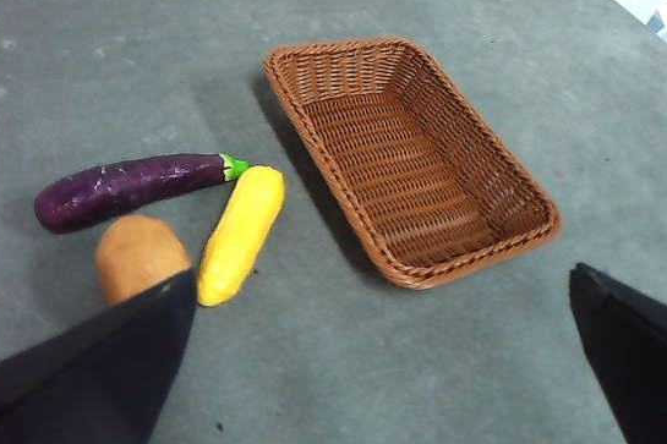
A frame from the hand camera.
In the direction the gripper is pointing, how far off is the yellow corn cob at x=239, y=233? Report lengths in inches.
10.7

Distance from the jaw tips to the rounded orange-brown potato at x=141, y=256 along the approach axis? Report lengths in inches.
8.4

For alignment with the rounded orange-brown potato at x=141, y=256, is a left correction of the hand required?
Yes

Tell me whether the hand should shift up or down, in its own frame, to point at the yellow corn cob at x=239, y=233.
down

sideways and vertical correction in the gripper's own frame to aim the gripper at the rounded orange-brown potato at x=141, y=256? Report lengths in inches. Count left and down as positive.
[6.4, 4.4]

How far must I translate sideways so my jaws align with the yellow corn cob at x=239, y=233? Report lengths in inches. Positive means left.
4.4

